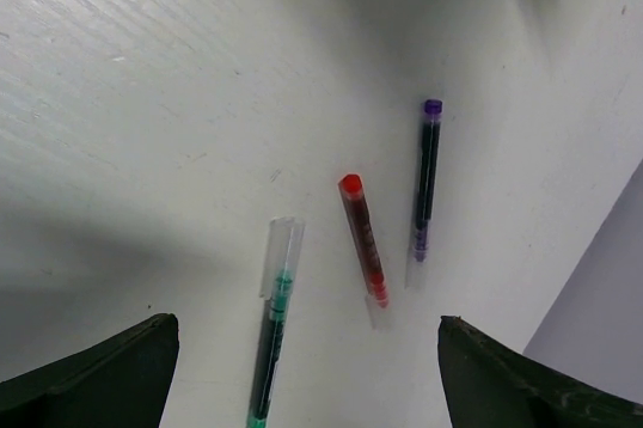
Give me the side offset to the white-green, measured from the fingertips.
It's 0.9 inches left.
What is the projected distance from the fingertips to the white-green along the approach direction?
Something like 2.1 inches.
